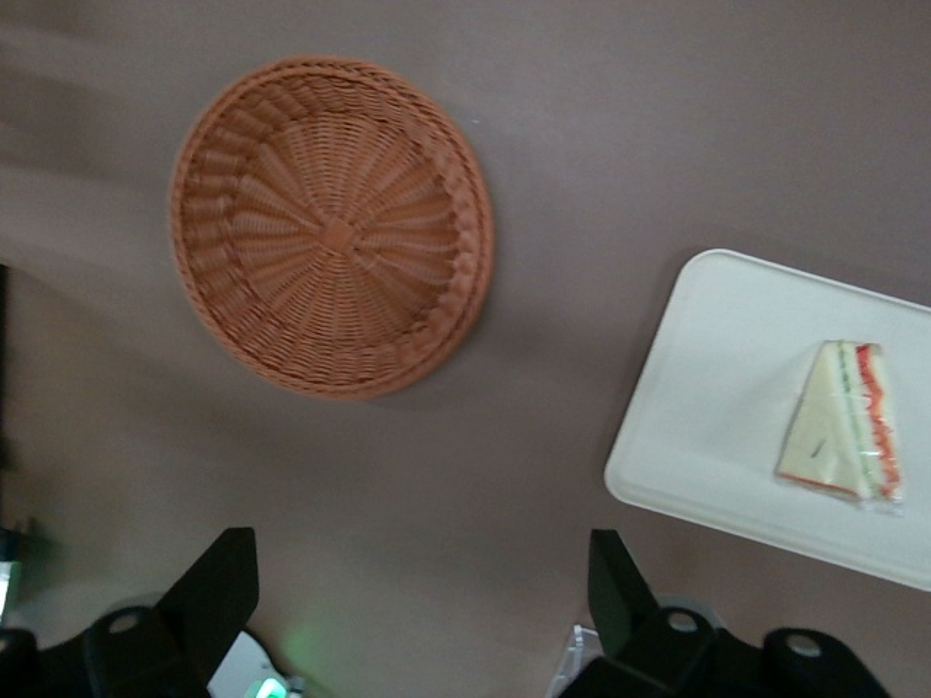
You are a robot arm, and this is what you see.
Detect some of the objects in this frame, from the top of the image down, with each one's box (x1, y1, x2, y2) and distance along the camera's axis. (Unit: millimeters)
1. round wicker basket: [170, 57, 493, 398]; 527 mm
2. white plastic tray: [605, 250, 931, 590]; 555 mm

